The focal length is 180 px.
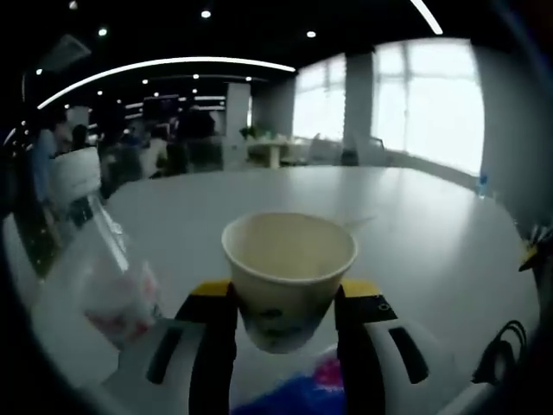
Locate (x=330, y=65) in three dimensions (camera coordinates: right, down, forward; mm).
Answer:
(926, -2725, 2813)

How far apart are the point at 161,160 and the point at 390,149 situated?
10.026 ft

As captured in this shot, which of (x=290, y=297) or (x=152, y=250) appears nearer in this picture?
(x=290, y=297)

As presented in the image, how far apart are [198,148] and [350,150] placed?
182.8 cm

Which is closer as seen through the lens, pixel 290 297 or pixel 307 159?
pixel 290 297

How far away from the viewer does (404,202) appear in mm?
528

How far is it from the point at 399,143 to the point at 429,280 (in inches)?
97.08

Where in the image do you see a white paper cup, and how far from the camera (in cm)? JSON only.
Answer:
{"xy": [289, 272], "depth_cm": 12.1}

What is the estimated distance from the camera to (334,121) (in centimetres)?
308.7

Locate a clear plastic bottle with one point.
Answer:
[108, 277]

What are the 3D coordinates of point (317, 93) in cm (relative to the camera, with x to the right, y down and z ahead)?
(71.1, -229.6, 335.1)

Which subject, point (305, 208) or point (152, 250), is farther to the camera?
point (305, 208)

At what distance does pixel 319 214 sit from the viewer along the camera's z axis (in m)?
0.411

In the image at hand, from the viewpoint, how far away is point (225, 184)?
1.953ft

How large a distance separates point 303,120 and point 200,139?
115.47 inches

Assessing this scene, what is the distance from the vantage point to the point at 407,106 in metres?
1.784

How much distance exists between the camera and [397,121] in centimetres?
198.1

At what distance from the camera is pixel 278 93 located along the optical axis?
4.673 m

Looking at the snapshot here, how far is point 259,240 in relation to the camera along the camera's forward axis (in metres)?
0.115
